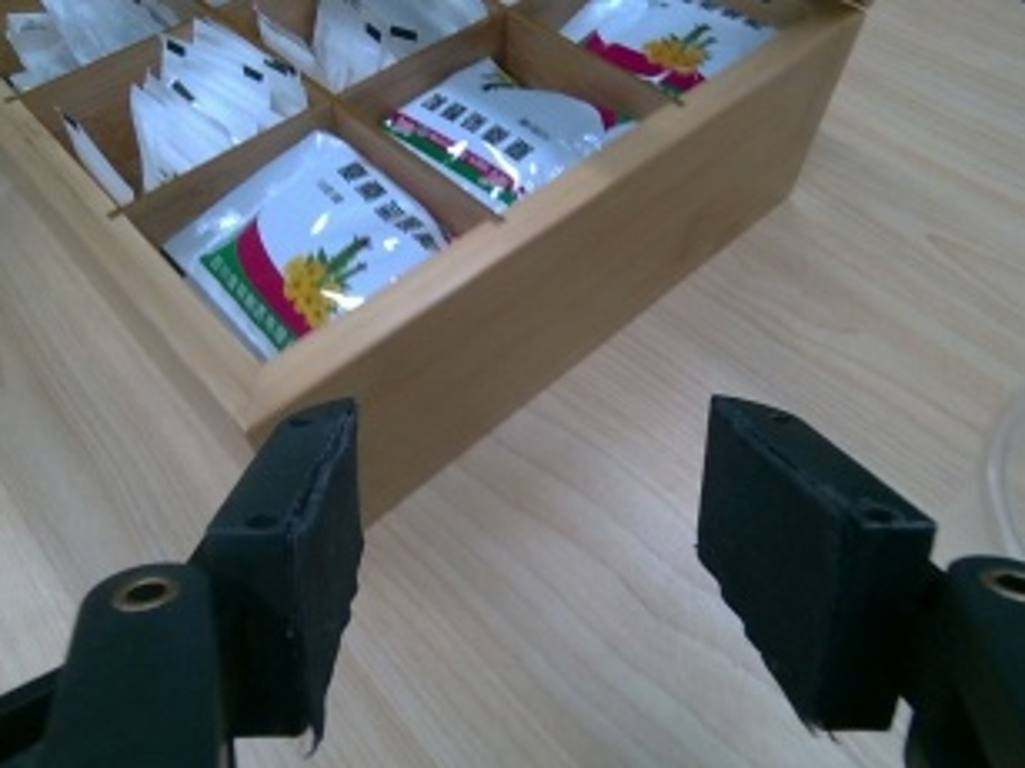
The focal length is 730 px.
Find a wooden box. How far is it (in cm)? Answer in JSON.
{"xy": [469, 335], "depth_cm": 18.4}
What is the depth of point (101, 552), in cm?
21.3
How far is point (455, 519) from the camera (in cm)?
21.5
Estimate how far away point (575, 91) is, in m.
0.226
